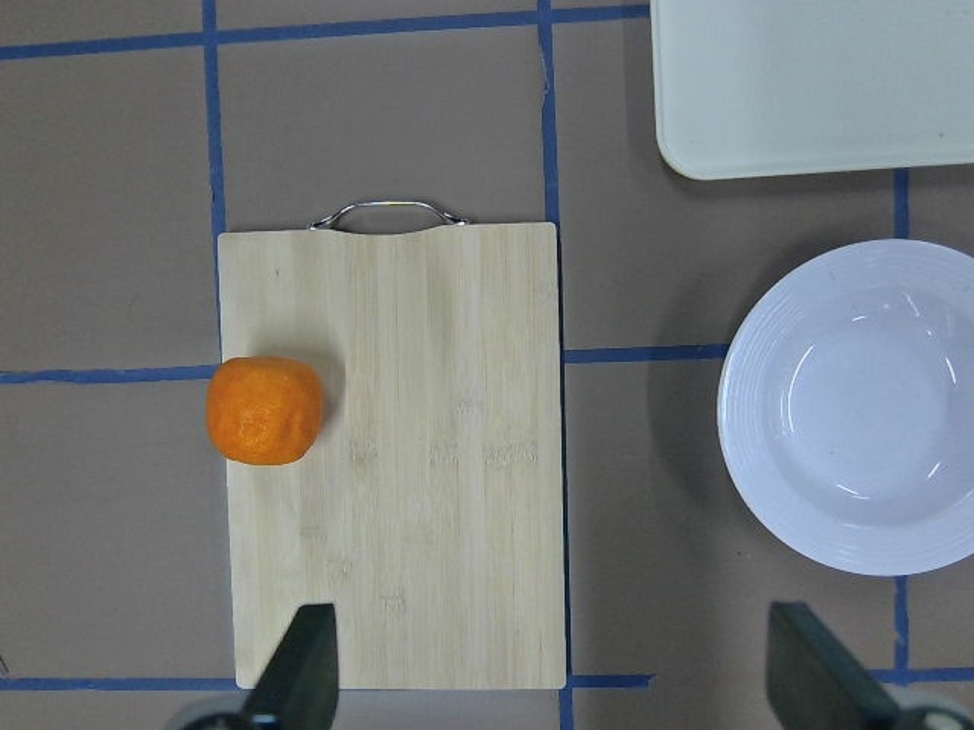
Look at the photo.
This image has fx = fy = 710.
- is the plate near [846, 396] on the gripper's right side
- Yes
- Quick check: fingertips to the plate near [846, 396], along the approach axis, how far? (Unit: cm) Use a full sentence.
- The axial distance from the jaws to the plate near [846, 396] is 33.7cm.
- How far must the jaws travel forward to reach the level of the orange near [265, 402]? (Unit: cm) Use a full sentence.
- Looking down the gripper's axis, the fingertips are behind the orange near [265, 402] by 28.0cm.
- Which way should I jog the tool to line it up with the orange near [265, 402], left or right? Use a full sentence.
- To bring the tool in line with the orange near [265, 402], nudge it left.
